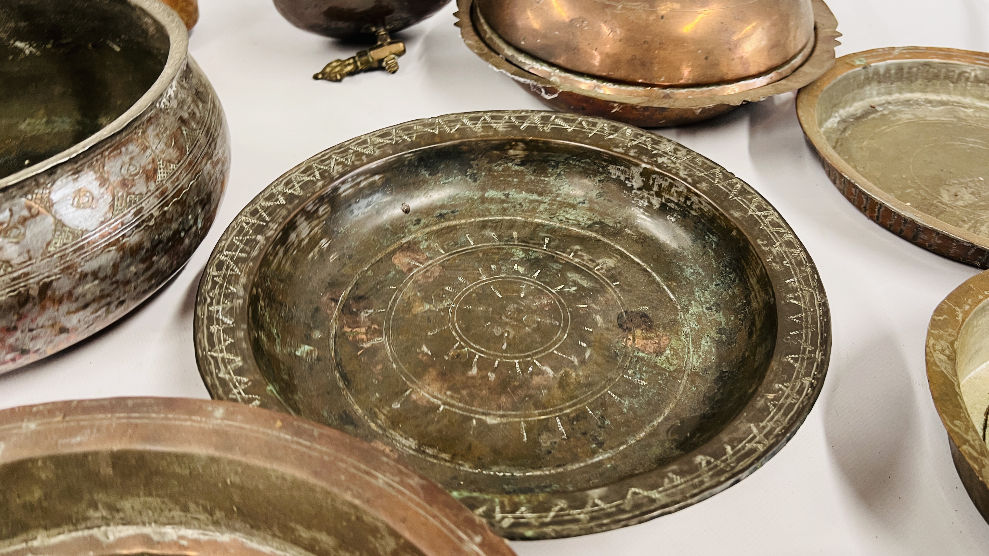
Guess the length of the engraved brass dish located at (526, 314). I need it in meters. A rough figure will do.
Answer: 0.33 meters
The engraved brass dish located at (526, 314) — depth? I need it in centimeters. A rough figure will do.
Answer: 48 centimeters
